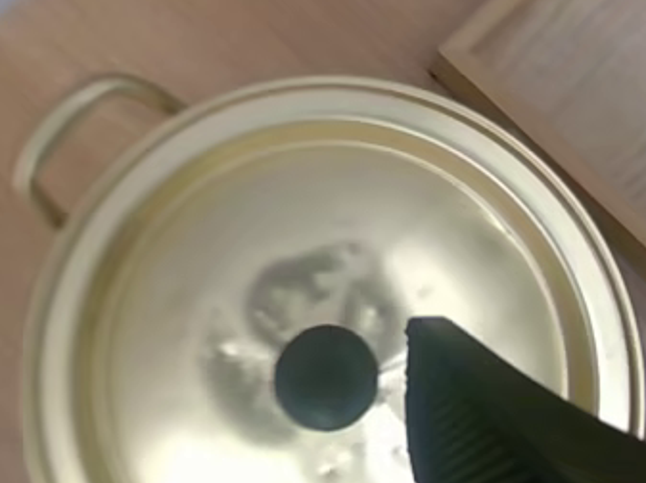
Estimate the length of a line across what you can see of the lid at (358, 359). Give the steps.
Real size ≈ 17.4 cm
Opposite edges: (23, 359), (643, 359)
Apparent size = 643 - 23 = 620 px
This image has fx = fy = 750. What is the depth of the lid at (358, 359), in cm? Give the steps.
Depth = focal length · real size / apparent size = 750 · 17.4 / 620 = 21.0 cm
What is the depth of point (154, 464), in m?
0.213
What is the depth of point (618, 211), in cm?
25.6
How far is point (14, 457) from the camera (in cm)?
28.7
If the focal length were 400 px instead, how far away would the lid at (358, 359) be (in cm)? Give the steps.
Depth = focal length · real size / apparent size = 400 · 17.4 / 620 = 11.2 cm
